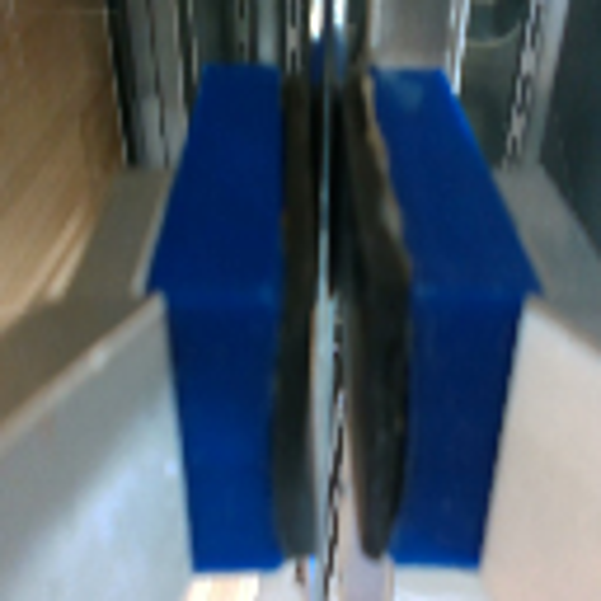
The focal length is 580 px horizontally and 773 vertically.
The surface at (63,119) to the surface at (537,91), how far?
23.8 centimeters.
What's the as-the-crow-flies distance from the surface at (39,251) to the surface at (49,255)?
0.6 centimeters.
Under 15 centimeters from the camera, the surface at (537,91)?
Nope.
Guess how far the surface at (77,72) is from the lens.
18.7 centimeters.
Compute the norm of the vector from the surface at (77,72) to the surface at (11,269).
5.6 centimeters.
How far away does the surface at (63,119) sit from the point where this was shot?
17.9 centimeters.
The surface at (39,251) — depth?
17.1 centimeters.
